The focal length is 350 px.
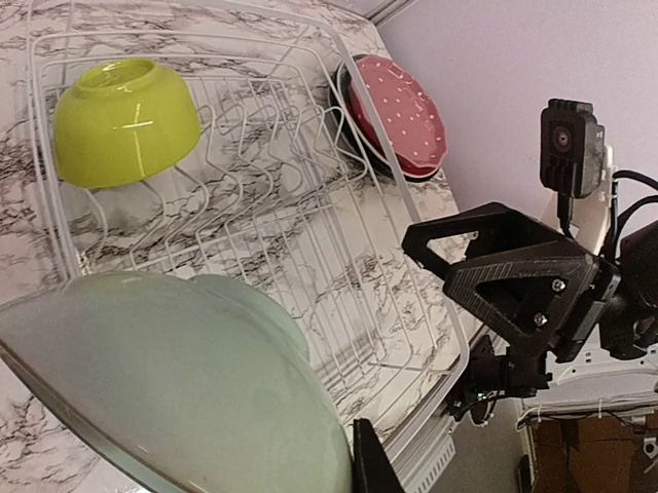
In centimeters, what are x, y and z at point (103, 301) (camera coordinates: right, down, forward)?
(-5.5, 1.1, 6.9)

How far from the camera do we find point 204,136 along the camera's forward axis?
1.061ft

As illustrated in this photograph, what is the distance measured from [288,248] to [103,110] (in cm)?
23.5

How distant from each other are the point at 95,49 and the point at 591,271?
0.446 metres

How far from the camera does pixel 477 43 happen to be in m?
0.582

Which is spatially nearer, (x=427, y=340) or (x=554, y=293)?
(x=554, y=293)

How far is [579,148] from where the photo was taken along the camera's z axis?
0.149 metres

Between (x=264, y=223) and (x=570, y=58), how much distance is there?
0.618 metres

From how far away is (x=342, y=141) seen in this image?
47.4 centimetres

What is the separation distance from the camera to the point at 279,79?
1.368ft

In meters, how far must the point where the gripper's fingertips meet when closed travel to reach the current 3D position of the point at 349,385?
0.296

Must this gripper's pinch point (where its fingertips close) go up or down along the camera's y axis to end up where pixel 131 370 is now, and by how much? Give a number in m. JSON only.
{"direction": "up", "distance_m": 0.030}

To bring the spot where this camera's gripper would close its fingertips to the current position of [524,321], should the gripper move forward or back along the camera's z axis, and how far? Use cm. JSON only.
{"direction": "forward", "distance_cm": 7.1}

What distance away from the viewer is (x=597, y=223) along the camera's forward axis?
0.166 metres

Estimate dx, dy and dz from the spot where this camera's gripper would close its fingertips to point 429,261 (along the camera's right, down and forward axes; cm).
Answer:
(5.2, -4.9, 10.1)

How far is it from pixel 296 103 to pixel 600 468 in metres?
2.506

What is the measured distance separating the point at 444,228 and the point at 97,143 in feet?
0.680

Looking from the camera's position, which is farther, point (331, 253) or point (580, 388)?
point (580, 388)

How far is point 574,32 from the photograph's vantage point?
44.7 cm

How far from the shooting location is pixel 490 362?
527mm

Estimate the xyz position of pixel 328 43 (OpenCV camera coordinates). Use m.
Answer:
(-0.012, -0.359, 0.521)

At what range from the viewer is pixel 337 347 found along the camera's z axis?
0.376m

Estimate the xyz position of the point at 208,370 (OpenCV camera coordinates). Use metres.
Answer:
(-0.027, 0.025, 0.068)

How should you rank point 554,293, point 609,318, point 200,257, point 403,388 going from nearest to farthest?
point 554,293 → point 609,318 → point 200,257 → point 403,388

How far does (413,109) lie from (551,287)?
43.3 centimetres

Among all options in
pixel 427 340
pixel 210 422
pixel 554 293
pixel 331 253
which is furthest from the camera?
pixel 427 340
